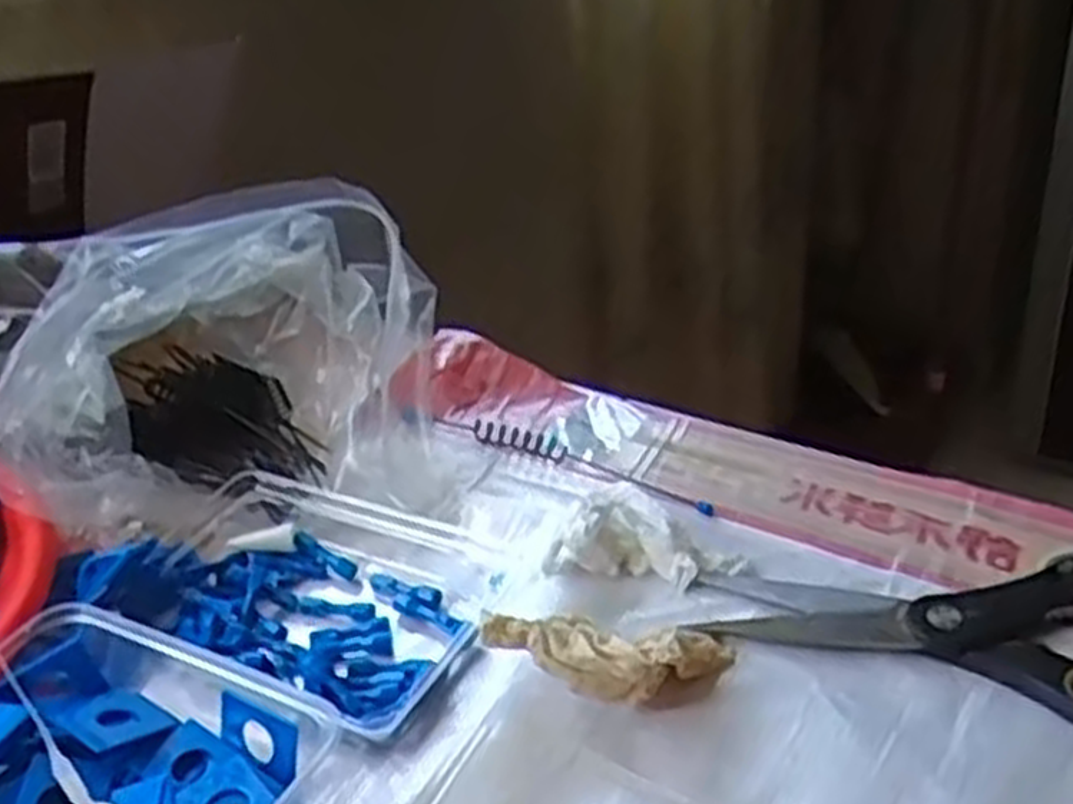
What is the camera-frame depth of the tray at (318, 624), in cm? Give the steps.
Opposite edges: (80, 569), (402, 726)
Real size parallel to the image plane ~ 16.6 cm
Size in the image = sqrt((402 - 80)**2 + (726 - 569)**2) = 358 px
Focal length ~ 1140 px
Distance = focal length * real size / size in the image = 1140 * 16.6 / 358 = 52.9 cm
